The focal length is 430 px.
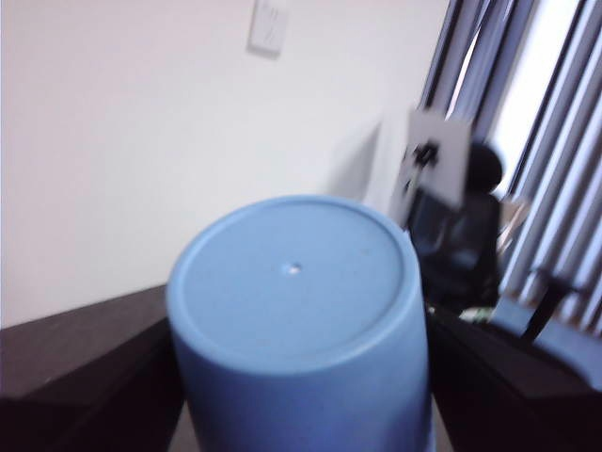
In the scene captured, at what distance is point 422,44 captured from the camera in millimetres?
1269

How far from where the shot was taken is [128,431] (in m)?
0.088

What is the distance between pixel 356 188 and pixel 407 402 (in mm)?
1165

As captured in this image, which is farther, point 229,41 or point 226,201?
point 226,201

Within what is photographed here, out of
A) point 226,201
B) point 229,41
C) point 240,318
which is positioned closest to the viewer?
point 240,318

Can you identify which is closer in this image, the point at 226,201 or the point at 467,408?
the point at 467,408

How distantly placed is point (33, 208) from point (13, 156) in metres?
0.077

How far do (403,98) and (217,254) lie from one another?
127.8 cm

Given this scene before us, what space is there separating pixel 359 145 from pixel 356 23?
12.17 inches

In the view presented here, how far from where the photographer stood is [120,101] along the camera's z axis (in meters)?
0.640

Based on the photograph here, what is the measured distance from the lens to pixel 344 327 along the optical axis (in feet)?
0.270

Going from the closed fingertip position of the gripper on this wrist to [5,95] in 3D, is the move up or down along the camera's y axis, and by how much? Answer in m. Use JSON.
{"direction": "up", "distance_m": 0.188}

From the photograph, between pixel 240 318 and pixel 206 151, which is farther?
pixel 206 151

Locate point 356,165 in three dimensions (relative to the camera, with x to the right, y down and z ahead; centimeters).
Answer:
(13.7, -17.2, 119.5)

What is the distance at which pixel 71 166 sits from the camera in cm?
61.6

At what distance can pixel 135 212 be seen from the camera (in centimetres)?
72.2

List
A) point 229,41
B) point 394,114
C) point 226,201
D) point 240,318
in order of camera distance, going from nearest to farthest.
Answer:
point 240,318 < point 229,41 < point 226,201 < point 394,114

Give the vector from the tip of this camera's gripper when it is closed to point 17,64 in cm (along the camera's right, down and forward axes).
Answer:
(-35.7, -22.6, 39.2)

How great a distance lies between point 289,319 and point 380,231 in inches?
1.24

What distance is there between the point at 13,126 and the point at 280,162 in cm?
51.5

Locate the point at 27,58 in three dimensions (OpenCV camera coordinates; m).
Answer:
(-0.349, -0.209, 0.532)

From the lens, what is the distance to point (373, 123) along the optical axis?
119.6 centimetres

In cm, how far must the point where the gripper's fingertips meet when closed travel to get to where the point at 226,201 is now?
75.8

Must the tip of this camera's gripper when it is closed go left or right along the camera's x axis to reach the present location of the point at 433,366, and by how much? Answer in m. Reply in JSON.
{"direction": "right", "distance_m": 0.034}

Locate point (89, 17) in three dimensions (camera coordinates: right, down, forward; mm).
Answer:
(-292, -280, 573)

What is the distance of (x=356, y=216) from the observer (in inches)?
4.13

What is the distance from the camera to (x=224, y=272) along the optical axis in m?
0.095
